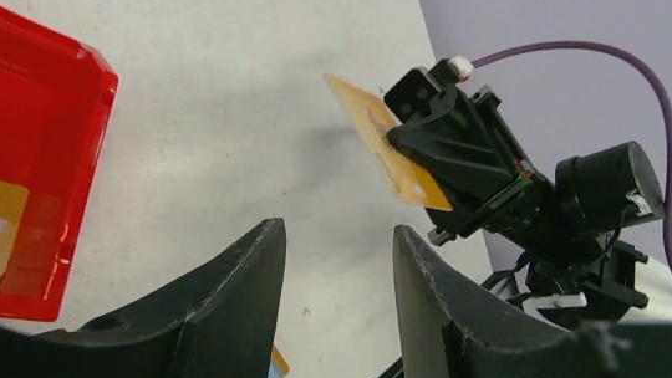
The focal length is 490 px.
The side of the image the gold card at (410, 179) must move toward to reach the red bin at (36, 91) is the left.
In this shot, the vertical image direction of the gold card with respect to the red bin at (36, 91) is down.
